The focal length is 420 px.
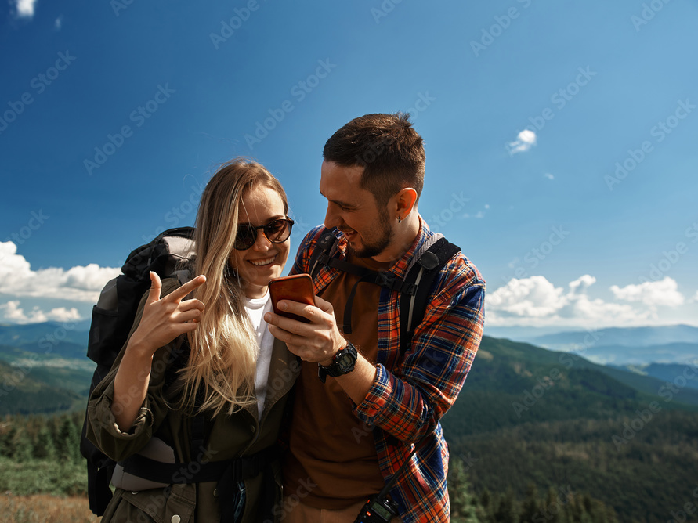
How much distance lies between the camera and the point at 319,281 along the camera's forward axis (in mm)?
3673

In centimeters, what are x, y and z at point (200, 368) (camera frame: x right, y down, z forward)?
(-104, 75, 287)

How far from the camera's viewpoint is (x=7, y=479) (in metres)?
27.6

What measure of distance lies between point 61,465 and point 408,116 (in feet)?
136

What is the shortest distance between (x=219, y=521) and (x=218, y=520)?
0.01m

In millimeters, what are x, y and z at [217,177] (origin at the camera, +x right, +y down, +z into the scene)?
(-1088, -697, 3405)

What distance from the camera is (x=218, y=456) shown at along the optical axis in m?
2.89

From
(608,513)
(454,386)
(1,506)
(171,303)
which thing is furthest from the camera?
(608,513)

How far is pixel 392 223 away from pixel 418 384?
1.35 meters

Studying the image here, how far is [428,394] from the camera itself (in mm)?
2950

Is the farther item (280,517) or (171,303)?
(280,517)

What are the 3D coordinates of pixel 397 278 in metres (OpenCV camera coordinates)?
(0.38, 0.13, 3.33)

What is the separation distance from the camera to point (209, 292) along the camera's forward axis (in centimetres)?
305

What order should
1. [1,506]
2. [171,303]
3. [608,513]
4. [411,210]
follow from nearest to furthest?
[171,303] < [411,210] < [1,506] < [608,513]

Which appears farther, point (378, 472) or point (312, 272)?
point (312, 272)

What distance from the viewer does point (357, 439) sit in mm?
3166

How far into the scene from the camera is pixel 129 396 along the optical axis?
257 centimetres

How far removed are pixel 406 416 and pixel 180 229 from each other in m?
2.56

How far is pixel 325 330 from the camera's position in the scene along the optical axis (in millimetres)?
2512

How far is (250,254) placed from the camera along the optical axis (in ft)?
10.9

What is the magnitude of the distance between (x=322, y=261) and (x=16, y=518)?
13.9 meters

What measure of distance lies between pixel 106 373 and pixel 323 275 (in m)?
1.91
